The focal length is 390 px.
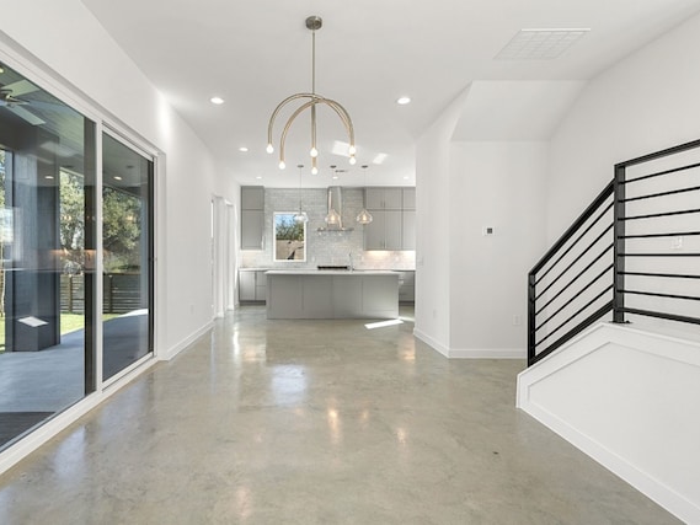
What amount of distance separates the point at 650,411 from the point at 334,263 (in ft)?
27.4

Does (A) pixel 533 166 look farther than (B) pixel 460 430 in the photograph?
Yes

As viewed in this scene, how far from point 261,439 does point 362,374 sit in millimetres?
1660

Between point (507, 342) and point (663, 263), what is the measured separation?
6.54 feet

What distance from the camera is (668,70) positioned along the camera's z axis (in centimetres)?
332

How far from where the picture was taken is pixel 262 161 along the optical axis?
7.45 m

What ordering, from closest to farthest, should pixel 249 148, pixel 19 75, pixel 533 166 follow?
pixel 19 75, pixel 533 166, pixel 249 148

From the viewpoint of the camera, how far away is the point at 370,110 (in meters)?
4.89

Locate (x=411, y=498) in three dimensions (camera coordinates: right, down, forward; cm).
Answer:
(31, 120, 200)

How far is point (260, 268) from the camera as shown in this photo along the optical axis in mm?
9884

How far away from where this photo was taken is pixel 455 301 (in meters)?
4.87

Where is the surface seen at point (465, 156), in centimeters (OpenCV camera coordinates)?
(142, -130, 488)

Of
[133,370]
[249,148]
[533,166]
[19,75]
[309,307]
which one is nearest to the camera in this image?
[19,75]

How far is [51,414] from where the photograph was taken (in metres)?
2.62

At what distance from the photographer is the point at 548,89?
4308mm

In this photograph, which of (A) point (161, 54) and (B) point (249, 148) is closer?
(A) point (161, 54)

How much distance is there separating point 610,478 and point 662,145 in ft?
8.82

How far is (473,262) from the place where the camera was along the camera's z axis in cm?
488

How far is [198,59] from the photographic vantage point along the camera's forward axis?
140 inches

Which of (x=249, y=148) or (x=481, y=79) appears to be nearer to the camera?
(x=481, y=79)

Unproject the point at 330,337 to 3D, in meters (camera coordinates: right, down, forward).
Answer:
(-0.31, 1.16, 6.00)

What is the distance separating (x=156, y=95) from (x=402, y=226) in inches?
268

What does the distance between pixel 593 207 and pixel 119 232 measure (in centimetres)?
404
